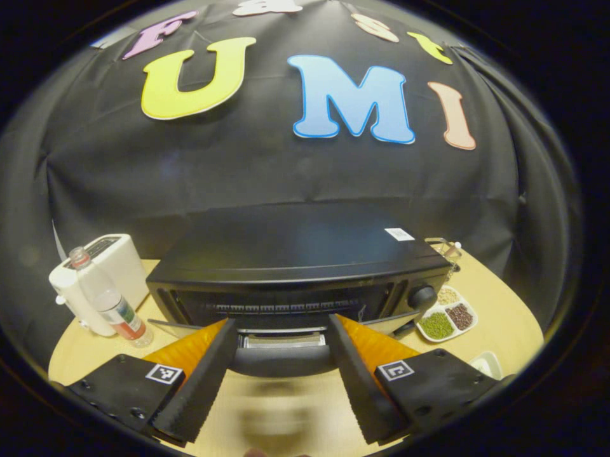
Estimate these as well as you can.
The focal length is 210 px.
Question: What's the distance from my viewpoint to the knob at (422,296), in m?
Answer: 0.201

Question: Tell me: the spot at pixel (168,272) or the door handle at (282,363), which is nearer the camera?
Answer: door handle at (282,363)

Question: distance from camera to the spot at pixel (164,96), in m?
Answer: 0.335

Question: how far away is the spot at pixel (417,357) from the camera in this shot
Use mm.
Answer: 68

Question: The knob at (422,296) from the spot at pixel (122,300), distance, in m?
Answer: 0.440

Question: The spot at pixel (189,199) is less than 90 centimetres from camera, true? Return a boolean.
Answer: True

